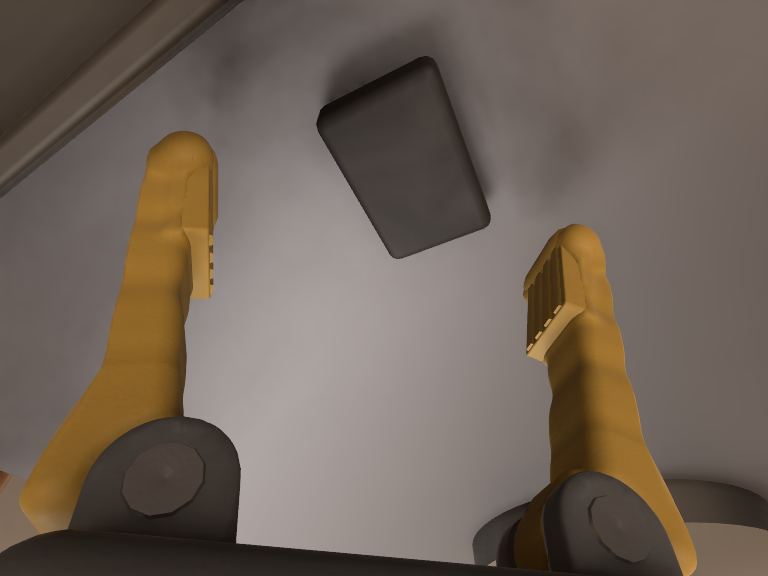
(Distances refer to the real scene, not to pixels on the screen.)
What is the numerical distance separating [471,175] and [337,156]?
44 millimetres

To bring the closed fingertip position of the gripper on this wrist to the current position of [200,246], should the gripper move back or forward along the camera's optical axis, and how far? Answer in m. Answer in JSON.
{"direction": "back", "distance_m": 0.040}

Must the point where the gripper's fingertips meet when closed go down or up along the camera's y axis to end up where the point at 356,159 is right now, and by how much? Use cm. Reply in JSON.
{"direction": "up", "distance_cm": 1.9}

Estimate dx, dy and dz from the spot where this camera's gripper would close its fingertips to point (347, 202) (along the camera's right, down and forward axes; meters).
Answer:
(-0.015, -0.011, 0.027)

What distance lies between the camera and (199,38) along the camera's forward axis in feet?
0.41

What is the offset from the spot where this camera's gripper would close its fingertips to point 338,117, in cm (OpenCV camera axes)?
(-1.5, -2.9, -0.9)

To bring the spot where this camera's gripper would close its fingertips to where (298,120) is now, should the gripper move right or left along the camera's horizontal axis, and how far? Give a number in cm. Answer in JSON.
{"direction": "left", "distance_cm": 2.9}

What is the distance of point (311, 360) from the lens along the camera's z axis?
22.5cm

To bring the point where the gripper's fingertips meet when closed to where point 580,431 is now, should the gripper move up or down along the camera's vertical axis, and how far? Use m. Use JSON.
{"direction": "down", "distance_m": 0.050}

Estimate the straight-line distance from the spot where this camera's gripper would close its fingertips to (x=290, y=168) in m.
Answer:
0.04

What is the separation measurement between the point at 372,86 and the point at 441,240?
0.187ft

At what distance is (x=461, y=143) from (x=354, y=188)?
0.121ft

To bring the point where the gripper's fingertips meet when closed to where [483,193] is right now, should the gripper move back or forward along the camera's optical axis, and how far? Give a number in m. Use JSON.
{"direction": "forward", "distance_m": 0.024}

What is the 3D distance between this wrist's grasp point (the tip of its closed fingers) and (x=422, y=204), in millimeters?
17

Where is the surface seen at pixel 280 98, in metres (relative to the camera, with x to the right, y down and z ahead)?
(-0.033, -0.061, 0.136)

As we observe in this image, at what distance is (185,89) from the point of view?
13.4 centimetres

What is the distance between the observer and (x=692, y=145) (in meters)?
0.14

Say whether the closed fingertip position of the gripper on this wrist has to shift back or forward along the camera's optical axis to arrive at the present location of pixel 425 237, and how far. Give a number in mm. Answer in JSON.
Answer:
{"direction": "forward", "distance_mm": 19}

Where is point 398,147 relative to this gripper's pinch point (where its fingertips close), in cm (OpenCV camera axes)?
(0.3, -2.2, -0.3)

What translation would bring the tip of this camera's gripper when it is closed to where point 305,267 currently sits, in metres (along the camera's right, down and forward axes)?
(-0.035, 0.013, 0.049)
